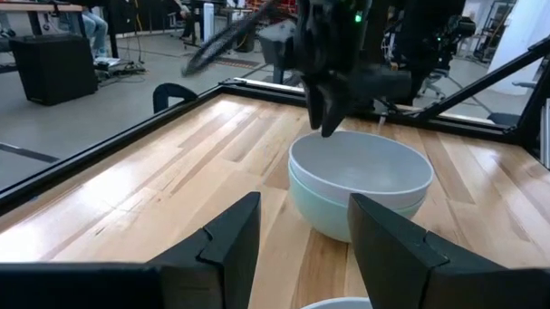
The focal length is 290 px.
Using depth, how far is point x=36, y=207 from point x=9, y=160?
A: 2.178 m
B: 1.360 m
A: 2.178 m

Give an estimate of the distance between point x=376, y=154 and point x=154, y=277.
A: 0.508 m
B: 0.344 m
B: 0.344 m

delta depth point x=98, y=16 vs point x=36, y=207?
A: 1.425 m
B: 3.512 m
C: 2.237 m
B: 3.512 m

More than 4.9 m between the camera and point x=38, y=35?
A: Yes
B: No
B: No

